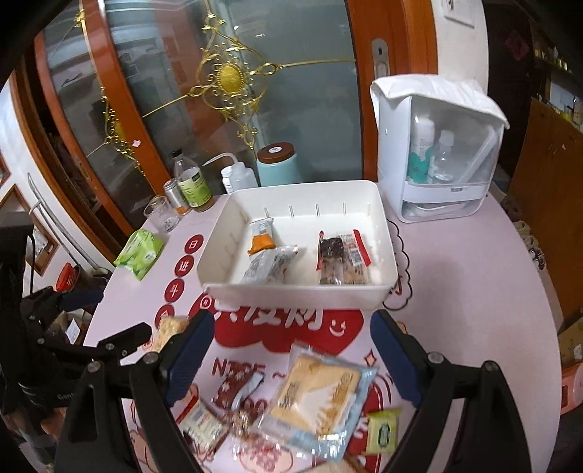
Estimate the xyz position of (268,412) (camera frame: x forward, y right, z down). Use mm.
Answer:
(248, -33, 226)

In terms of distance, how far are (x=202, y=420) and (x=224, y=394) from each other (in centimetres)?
6.4

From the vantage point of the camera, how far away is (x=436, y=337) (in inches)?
11.25

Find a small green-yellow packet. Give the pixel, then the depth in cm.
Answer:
(383, 429), 20.7 cm

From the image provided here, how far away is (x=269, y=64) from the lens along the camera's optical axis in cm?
37.9

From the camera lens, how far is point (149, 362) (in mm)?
64

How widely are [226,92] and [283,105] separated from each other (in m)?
0.147

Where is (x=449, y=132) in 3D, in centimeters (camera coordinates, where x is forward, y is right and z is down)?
(29.1, 28.9, -21.6)

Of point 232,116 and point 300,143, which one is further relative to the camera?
point 300,143

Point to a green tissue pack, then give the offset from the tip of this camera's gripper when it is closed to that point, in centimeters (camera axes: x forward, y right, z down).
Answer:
(140, 253), offset (37.6, -41.3, -2.7)

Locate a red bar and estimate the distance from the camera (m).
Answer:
(233, 389), 0.284 m

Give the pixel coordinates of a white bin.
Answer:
[292, 291]

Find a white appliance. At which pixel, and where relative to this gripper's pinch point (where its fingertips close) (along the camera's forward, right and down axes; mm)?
(437, 149), offset (196, 276, -228)

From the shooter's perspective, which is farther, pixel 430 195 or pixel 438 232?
pixel 438 232

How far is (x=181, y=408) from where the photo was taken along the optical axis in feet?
0.910

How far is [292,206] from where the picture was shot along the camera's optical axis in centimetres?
50.0

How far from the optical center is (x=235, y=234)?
19.14 inches

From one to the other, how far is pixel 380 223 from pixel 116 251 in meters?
1.465

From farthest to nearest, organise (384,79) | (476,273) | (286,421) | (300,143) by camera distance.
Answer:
1. (300,143)
2. (476,273)
3. (384,79)
4. (286,421)

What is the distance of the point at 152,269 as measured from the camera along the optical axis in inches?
20.03

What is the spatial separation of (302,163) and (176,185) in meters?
0.371

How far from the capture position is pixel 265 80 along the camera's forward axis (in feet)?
1.354

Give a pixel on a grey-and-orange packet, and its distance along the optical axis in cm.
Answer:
(268, 260), 37.8 cm
